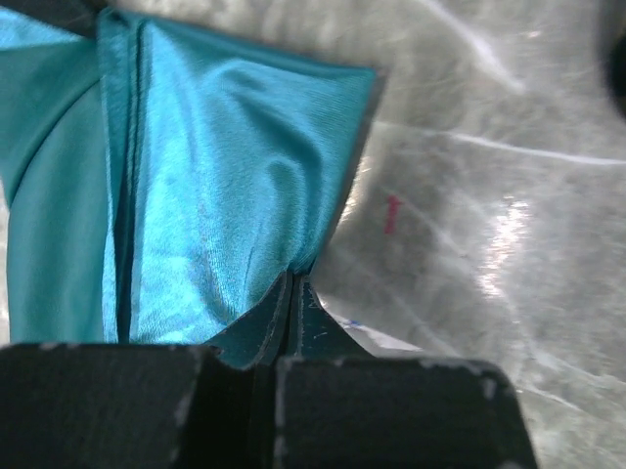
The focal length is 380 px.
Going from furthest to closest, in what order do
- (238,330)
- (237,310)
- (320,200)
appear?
1. (237,310)
2. (320,200)
3. (238,330)

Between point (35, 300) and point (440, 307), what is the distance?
19.2 centimetres

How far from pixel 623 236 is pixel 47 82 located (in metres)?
0.222

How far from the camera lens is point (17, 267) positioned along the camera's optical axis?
0.621ft

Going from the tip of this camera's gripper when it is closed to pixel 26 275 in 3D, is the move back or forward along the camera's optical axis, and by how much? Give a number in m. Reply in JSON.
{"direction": "forward", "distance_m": 0.037}

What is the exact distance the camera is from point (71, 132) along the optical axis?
0.523 feet

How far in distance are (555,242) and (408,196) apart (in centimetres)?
4.9

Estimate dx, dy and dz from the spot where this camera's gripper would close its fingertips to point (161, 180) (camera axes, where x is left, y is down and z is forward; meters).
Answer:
(0.053, -0.040, 0.001)

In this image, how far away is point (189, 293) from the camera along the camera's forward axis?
16.2 cm

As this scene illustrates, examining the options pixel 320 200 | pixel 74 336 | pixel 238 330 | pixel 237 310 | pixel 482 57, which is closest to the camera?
pixel 238 330

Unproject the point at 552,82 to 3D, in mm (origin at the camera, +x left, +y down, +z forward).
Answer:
(-71, -46, 112)

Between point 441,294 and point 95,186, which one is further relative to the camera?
point 95,186

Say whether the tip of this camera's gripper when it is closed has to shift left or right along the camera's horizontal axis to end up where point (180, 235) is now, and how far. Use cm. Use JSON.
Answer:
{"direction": "left", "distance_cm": 4.7}

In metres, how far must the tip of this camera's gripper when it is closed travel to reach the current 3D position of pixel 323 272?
0.011

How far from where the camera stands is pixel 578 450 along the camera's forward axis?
13.8cm

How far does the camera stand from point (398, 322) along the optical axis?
0.147 meters

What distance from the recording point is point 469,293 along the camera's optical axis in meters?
0.136

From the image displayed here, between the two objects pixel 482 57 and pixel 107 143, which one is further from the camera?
pixel 107 143

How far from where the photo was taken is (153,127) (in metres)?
0.146

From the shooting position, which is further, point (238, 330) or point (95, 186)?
point (95, 186)

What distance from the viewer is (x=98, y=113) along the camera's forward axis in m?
0.153

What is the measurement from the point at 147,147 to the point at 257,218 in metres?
0.052

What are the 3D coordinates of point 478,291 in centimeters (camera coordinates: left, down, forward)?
(-5.9, 1.9, 13.5)

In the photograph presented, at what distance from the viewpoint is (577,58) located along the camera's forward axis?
0.109 m

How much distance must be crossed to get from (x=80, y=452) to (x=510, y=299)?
135mm

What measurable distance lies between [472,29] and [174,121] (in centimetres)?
10.6

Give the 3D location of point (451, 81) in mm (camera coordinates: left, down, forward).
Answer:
(-44, -49, 120)
